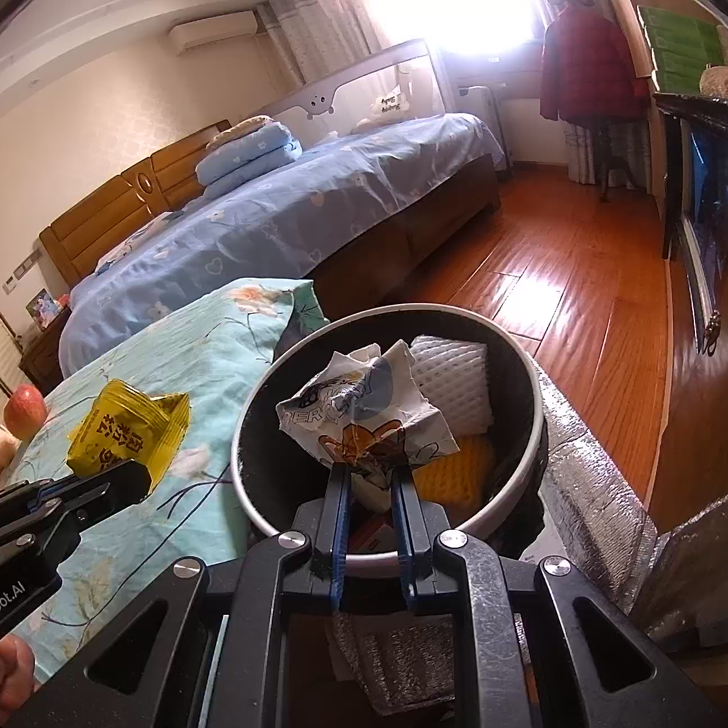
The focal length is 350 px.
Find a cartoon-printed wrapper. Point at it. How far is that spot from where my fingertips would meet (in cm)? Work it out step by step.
Where the fingertips would meet: pixel (369, 480), depth ≈ 12.9 cm
Cartoon-printed wrapper: pixel (364, 413), depth ≈ 11.7 cm
Ahead = object depth - fingertip depth = 11.7 - 12.9 = -1.2 cm
Right of the fingertips ≈ -0.2 cm
Down from the fingertips ≈ -2.7 cm
Straight-line distance = sqrt(ahead^2 + right^2 + down^2) = sqrt((-1.2)^2 + (-0.2)^2 + (-2.7)^2) = 3.0 cm
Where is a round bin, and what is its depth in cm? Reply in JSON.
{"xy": [276, 476], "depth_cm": 23.5}
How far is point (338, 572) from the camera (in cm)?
7.3
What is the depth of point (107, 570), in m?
0.15
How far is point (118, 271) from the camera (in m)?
0.60
